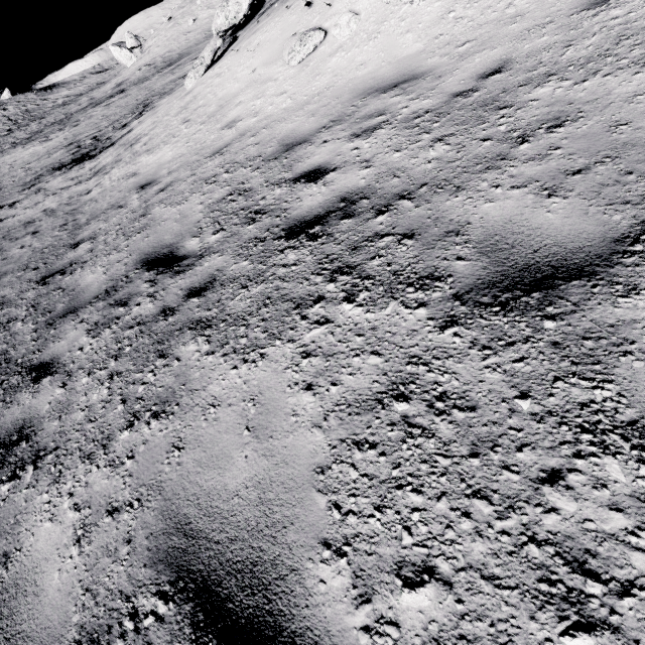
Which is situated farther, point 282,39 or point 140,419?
point 282,39

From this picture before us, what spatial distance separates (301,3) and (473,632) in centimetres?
971

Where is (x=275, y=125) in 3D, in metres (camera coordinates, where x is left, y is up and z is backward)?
(0.82, 3.47, -5.68)

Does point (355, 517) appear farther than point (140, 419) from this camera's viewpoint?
No

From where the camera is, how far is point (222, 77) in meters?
8.59

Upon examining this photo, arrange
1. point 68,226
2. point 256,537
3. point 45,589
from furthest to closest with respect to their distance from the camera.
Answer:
point 68,226 > point 45,589 > point 256,537

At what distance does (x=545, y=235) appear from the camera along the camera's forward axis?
2.18 m

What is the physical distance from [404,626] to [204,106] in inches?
403

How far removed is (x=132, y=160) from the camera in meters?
9.06

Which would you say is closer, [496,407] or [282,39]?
[496,407]

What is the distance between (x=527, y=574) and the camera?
4.30ft

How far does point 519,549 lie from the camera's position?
4.46ft

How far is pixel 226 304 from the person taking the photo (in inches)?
125

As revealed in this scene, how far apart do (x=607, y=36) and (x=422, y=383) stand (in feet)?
13.1

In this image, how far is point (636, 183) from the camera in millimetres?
2141

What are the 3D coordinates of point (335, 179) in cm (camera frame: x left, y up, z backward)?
(-15, 167, -378)

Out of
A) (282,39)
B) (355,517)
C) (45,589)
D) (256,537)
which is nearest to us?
(355,517)

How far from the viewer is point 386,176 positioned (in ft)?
11.1

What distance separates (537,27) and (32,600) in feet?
23.1

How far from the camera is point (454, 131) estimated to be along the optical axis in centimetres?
333

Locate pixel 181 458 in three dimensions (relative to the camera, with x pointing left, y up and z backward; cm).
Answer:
(99, -96, -228)

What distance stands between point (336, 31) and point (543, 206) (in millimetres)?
5830

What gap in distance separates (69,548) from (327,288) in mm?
2592
